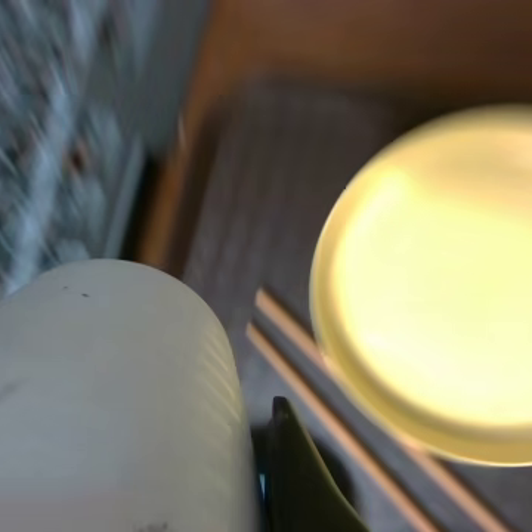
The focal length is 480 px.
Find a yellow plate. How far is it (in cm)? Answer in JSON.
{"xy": [515, 272], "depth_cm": 27.2}
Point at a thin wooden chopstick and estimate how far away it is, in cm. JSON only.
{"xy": [473, 507], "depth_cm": 27.4}
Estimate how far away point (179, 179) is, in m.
0.347
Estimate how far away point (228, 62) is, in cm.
33.9
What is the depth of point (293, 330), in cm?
31.4
